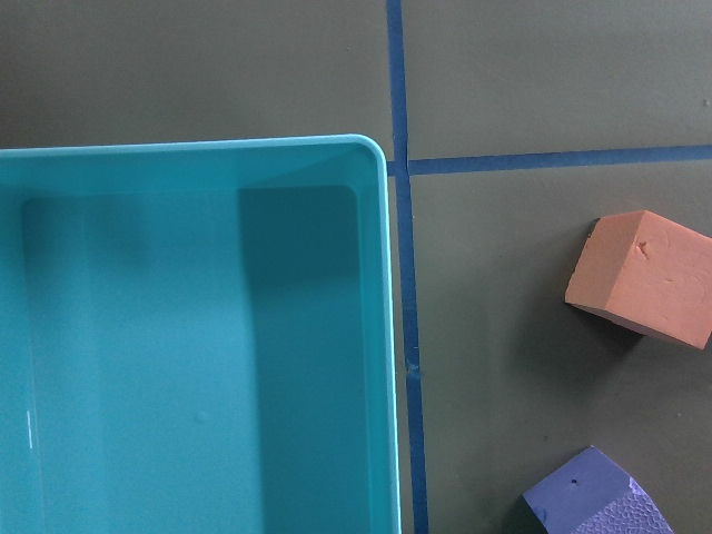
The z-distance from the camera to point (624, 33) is 35 cm.
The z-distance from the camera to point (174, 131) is 34 cm.
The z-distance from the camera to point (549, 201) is 35 cm.
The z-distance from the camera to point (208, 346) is 35 cm.
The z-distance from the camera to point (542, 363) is 35 cm.
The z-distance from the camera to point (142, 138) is 34 cm.
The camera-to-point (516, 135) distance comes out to 35 cm.
